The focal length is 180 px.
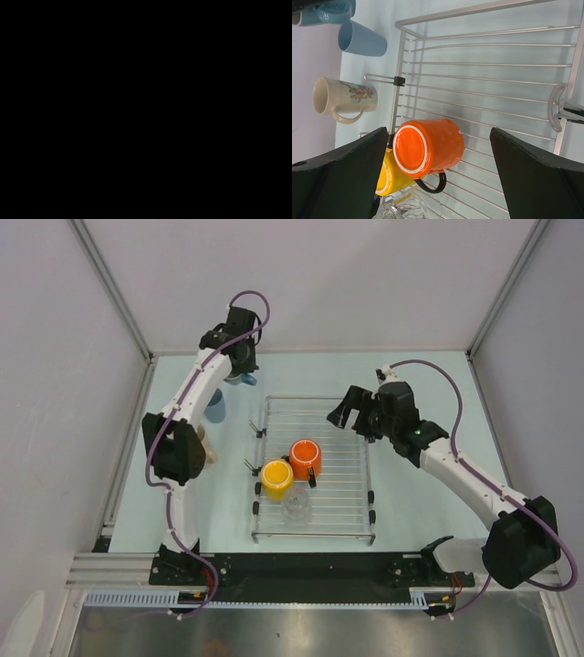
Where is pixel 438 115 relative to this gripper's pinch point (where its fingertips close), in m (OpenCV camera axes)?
(-0.002, -0.007, 0.237)

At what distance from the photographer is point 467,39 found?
1.137 ft

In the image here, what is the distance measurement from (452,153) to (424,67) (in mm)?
223

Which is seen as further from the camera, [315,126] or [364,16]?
[315,126]

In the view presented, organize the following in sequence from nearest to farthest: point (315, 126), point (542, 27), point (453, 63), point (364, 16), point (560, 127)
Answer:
point (560, 127) < point (542, 27) < point (453, 63) < point (364, 16) < point (315, 126)

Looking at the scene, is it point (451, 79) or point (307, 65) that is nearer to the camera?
point (451, 79)

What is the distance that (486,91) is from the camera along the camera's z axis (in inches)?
12.70

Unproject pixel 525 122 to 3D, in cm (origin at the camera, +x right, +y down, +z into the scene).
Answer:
(13.6, 1.8, 28.2)

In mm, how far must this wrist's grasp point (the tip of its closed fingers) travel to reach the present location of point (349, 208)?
82

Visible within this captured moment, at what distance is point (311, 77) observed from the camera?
0.66m

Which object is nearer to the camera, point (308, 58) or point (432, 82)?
point (432, 82)

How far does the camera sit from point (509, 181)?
0.363ft

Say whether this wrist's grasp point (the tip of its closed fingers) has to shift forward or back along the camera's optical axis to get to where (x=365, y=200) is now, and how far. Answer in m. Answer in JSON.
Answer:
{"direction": "back", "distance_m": 0.043}

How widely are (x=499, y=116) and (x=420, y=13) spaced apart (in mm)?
305

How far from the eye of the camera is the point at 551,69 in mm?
262

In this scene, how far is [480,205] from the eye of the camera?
326 millimetres

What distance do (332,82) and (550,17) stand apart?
1.494 ft

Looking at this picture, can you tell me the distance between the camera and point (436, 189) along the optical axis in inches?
11.49

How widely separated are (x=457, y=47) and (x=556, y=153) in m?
0.26

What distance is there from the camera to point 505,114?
302 millimetres

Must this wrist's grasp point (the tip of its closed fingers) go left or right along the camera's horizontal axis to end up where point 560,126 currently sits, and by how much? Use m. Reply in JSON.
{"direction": "right", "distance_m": 0.111}

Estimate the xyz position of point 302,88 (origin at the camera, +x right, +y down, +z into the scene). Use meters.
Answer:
(-0.496, -0.081, 0.637)

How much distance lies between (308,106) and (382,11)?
45.1cm

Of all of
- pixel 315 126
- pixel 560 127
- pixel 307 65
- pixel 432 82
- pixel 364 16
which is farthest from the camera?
pixel 315 126

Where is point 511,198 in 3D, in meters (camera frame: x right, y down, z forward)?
(0.043, 0.054, 0.108)

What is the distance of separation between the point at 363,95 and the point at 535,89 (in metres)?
0.41

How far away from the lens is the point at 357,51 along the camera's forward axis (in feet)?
1.45
